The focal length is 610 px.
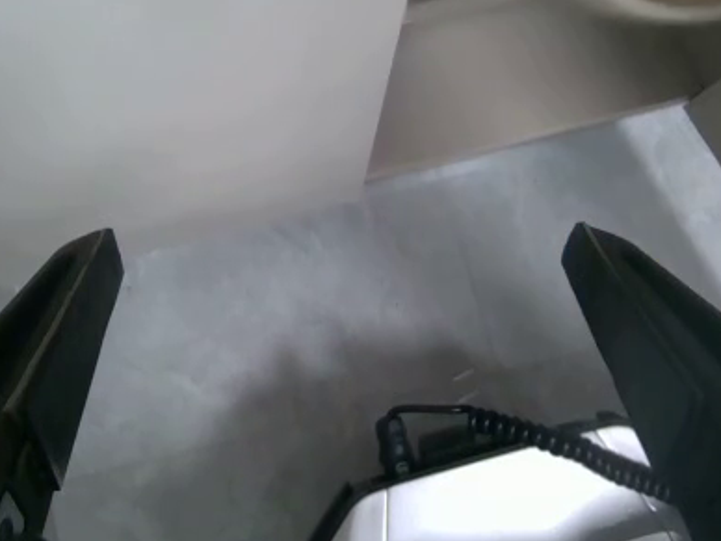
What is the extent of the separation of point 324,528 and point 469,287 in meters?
0.348

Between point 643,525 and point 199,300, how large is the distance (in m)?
0.493

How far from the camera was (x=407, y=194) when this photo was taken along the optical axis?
752 mm

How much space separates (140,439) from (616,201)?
63.9 cm

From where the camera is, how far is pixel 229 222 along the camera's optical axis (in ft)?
1.941

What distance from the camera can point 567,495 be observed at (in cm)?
49.6

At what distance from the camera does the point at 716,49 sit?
61.2cm

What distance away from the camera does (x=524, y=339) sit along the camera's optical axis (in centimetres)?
73.9

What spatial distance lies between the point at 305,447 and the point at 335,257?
0.738ft

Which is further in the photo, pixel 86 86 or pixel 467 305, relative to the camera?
pixel 467 305

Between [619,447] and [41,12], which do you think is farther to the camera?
[619,447]

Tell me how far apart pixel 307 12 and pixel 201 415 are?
51.2cm

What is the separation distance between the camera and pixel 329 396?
707 millimetres

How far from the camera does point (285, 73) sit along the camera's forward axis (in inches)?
13.85

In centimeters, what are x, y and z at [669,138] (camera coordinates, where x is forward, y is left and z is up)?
(79.3, -38.3, 16.5)

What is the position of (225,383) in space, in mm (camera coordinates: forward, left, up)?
(695, 159, -132)

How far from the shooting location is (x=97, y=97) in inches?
11.91

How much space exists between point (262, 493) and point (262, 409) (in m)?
0.094

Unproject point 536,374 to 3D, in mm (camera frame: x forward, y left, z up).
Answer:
(733, -203, -122)

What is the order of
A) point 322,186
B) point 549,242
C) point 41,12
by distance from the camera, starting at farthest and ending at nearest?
point 549,242 → point 322,186 → point 41,12

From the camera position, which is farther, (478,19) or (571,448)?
(478,19)

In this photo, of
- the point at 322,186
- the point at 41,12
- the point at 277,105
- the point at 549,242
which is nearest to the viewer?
the point at 41,12

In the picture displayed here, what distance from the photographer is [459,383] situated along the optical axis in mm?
724
